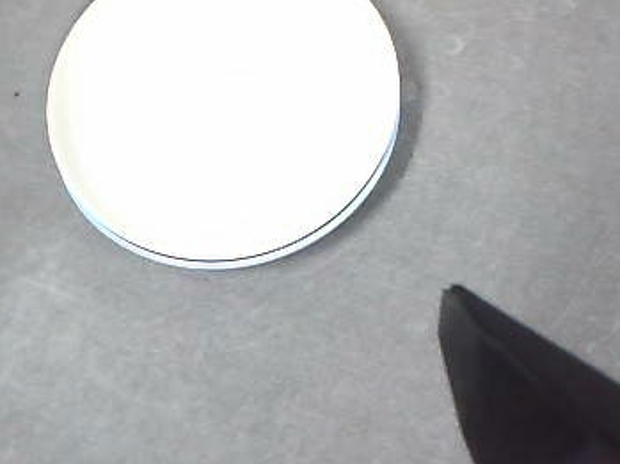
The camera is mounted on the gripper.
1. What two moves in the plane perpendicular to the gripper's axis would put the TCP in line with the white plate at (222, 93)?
0.7 centimeters to the right, 8.6 centimeters down.
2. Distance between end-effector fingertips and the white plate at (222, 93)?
Approx. 36.2 centimeters.
